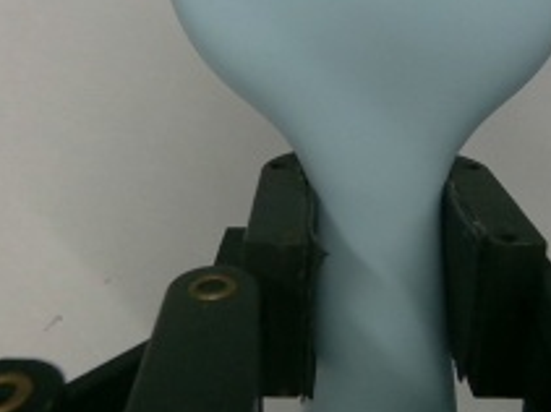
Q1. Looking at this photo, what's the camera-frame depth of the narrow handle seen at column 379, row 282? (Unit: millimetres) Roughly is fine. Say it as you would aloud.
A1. Eighty-five millimetres.

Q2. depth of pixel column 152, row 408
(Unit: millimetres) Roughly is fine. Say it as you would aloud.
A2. Fifty-three millimetres.

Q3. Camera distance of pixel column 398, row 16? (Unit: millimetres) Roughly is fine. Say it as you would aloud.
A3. Seventy-one millimetres.

